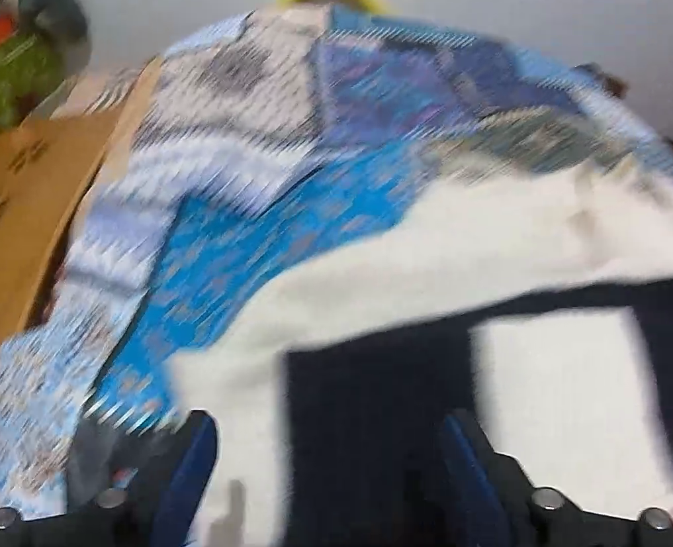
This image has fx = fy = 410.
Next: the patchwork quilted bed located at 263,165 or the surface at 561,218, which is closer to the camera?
The nearer one is the surface at 561,218.
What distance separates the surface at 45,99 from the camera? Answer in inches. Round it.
Close to 28 in.
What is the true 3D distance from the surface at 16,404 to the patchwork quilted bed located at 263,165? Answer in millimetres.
Looks like 345 mm.
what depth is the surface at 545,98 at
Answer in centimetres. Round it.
Approximately 52 cm.
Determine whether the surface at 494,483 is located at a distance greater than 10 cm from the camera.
no
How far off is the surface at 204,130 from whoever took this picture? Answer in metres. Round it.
Approximately 0.44 m.
